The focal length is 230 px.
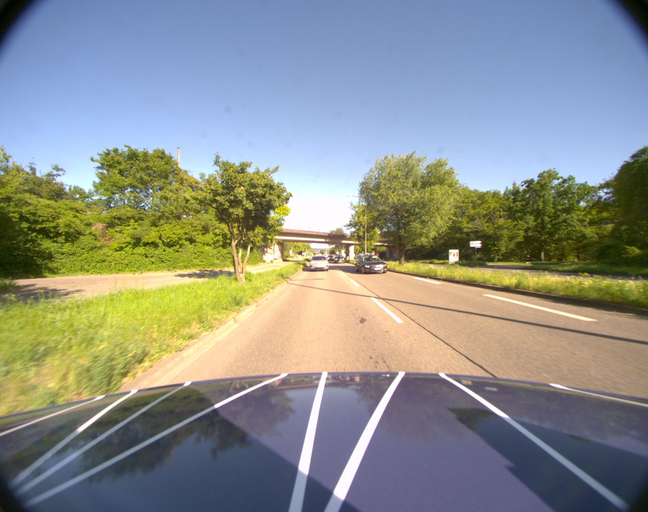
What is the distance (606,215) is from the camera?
36.5 meters

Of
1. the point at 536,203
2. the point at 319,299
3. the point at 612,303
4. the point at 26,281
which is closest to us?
the point at 612,303

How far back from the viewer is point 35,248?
1346 cm

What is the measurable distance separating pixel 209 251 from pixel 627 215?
122ft

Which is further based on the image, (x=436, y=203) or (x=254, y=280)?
(x=436, y=203)

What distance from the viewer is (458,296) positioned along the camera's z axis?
856 centimetres

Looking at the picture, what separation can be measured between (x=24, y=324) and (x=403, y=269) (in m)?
17.9

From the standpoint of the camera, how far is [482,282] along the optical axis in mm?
9616

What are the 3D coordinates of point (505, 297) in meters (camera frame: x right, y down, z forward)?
(6.41, 1.37, 8.08)

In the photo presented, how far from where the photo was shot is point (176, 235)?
1868 centimetres

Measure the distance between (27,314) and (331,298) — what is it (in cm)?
796

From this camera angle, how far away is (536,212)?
42279 mm

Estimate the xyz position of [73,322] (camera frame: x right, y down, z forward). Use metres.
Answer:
(-5.27, 1.35, 4.77)

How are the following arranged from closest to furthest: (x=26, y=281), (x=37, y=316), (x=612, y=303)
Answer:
(x=37, y=316)
(x=612, y=303)
(x=26, y=281)

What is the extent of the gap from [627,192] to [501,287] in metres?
23.4

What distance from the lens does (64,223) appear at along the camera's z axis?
13.6m

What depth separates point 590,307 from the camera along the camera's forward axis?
19.6 feet

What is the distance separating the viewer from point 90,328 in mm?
4516

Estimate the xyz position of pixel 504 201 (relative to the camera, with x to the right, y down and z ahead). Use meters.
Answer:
(35.08, -11.08, 44.43)

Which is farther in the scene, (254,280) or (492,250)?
(492,250)

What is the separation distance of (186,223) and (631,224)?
124 ft

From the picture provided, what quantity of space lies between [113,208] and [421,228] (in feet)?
80.1

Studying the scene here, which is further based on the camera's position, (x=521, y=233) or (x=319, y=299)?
(x=521, y=233)
